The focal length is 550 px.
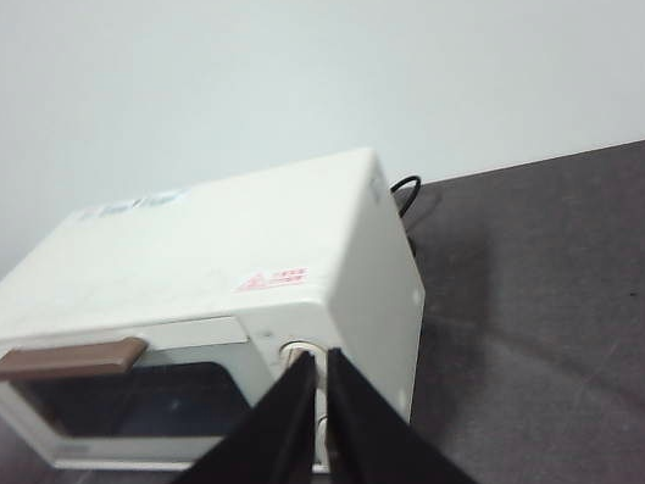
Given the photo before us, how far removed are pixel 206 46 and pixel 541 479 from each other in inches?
24.92

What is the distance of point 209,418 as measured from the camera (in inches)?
17.58

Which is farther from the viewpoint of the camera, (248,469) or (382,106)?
(382,106)

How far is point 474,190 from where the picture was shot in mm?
751

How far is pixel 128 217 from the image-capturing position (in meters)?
0.54

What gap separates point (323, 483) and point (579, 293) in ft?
0.98

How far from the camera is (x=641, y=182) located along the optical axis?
64.1cm

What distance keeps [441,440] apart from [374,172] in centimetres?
22.8

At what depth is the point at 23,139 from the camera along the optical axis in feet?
2.88

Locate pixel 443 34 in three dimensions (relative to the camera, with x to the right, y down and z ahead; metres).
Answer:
(0.150, -0.258, 0.684)

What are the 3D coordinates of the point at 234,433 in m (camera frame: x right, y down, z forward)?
(-0.014, 0.030, 0.086)

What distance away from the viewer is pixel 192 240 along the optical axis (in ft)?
1.47

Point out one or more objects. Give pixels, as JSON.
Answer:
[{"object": "black cord", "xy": [416, 190]}]

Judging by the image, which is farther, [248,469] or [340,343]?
[340,343]

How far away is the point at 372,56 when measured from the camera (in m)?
0.71

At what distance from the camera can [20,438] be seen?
2.134 feet

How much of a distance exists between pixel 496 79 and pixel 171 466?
58.3 cm

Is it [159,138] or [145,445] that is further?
[159,138]
